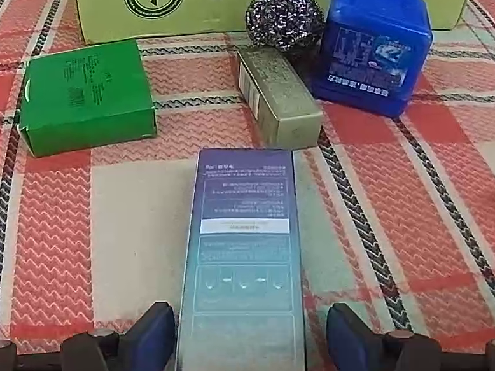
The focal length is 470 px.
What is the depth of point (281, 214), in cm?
16.5
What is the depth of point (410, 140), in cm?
23.9
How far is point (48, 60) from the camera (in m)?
0.23
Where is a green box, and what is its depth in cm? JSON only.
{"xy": [88, 96], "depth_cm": 21.3}
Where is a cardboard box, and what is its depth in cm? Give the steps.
Location: (240, 355)
Edge pixels: (182, 297), (301, 297)
Size in the image = 301 - 182 = 119 px
True size ≈ 3.6 cm
Depth = focal length * true size / size in the image = 470 * 3.6 / 119 = 14.2 cm
